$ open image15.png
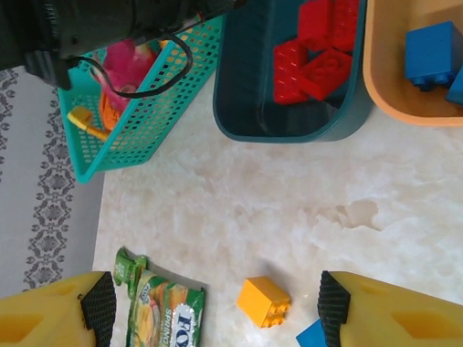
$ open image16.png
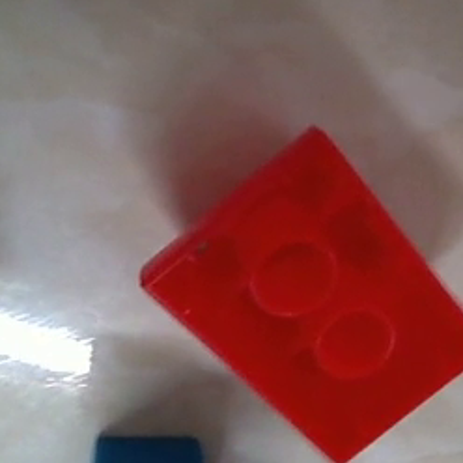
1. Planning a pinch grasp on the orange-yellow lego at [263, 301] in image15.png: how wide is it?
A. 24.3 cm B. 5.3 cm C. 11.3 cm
B. 5.3 cm
